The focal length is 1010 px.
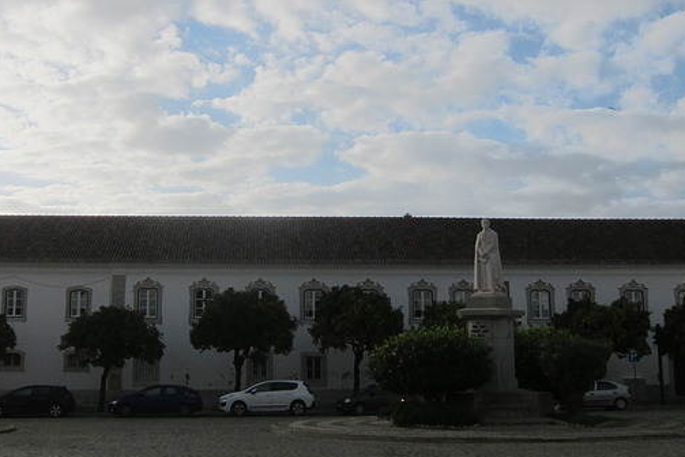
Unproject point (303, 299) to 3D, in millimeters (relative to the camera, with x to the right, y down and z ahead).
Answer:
(-1650, 2934, 42037)

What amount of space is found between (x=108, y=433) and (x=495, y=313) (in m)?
9.41

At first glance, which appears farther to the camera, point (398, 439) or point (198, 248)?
point (198, 248)

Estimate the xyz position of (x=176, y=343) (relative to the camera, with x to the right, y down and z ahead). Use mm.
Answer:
(-6841, 4710, 41451)

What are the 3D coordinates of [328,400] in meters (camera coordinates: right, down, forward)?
(-0.57, 6.86, 40.84)

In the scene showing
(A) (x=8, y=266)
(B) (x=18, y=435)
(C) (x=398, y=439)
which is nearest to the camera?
(C) (x=398, y=439)

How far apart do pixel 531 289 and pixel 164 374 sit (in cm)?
1566

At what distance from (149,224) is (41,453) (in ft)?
89.9

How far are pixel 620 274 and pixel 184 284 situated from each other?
18.3 meters

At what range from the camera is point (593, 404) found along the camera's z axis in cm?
3532

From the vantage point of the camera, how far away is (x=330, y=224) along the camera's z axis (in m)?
45.0

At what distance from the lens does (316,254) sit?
4241cm

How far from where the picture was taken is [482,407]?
2236cm

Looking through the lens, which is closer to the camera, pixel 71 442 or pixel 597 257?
pixel 71 442

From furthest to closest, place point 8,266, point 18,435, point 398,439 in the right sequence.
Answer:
1. point 8,266
2. point 18,435
3. point 398,439

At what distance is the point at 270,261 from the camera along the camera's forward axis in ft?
138

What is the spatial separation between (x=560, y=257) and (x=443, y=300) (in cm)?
535

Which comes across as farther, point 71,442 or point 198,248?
point 198,248

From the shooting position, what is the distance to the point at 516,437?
19290 millimetres

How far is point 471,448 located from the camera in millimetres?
18000

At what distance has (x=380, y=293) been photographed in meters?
38.9

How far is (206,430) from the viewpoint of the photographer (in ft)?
80.3

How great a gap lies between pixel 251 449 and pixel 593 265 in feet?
91.3
